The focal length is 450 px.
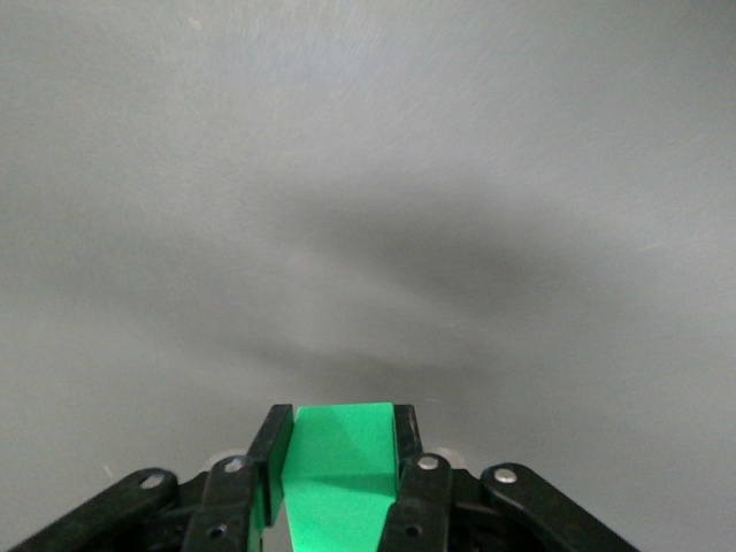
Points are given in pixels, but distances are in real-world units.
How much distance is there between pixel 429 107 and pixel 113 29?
0.14m

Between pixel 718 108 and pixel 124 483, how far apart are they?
0.26 m

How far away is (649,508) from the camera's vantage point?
0.866 feet

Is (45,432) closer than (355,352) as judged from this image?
No

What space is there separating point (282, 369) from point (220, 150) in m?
0.12

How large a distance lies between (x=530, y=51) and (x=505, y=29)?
14mm

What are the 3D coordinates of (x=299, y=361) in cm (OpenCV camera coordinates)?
(-3.9, 4.4, 24.3)

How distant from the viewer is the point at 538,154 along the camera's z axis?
0.655 feet

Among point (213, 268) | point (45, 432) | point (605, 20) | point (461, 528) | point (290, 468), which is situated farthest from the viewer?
point (45, 432)

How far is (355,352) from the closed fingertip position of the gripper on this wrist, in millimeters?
79

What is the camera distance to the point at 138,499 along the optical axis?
102 mm

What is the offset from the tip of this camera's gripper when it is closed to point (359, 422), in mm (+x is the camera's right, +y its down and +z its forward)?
(6, -15, -16)

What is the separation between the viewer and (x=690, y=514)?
0.26 meters

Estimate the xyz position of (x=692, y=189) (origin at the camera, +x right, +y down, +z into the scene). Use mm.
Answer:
(146, -42, 201)

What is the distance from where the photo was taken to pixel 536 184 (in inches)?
8.04

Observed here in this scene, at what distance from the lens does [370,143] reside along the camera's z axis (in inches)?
7.95

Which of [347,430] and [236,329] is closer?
[347,430]

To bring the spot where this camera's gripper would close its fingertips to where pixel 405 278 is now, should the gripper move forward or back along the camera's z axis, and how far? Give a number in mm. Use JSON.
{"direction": "forward", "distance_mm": 59}

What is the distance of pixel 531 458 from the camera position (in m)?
0.26

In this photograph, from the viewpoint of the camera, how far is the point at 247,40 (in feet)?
0.62

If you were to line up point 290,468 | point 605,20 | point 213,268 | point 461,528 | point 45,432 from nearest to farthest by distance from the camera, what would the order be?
point 461,528
point 290,468
point 605,20
point 213,268
point 45,432

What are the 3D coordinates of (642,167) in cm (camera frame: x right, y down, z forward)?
(12.2, -5.1, 19.9)

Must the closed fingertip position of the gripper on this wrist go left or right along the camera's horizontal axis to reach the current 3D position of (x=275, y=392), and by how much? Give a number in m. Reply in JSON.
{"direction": "left", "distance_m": 0.044}

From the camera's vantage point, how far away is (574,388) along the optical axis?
0.784 ft

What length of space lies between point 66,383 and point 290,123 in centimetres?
19.9

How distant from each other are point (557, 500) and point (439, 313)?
5.26 inches
